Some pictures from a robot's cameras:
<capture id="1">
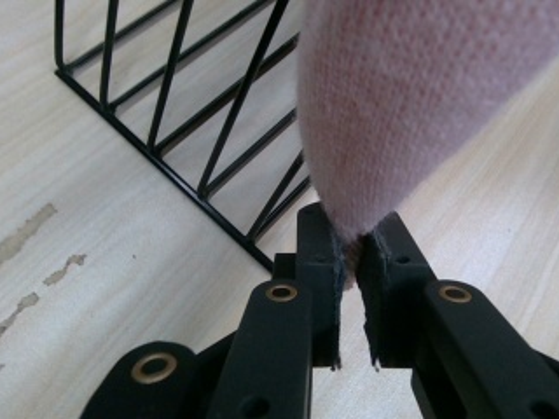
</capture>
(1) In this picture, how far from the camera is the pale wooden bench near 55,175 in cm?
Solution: 18.5 centimeters
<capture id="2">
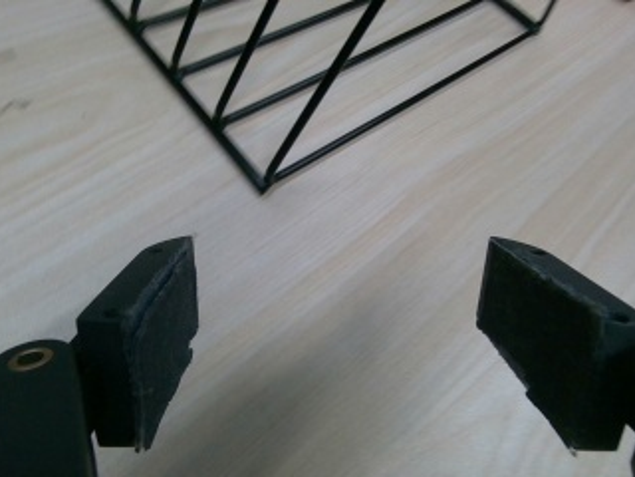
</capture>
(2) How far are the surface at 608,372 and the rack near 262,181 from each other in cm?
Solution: 12.3 centimeters
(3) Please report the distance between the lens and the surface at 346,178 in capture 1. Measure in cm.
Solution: 8.6 centimeters
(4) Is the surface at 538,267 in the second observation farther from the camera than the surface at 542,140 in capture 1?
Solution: No
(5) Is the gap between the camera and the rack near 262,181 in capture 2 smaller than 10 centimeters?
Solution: No
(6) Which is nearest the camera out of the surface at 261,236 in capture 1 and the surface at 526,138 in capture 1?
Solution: The surface at 261,236 in capture 1
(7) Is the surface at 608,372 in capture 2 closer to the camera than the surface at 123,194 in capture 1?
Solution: Yes
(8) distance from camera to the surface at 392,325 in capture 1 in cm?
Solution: 7.9 centimeters
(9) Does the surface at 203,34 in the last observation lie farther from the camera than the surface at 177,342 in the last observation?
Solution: Yes
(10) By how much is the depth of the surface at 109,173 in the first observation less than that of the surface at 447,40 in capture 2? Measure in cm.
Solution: 4.0 centimeters
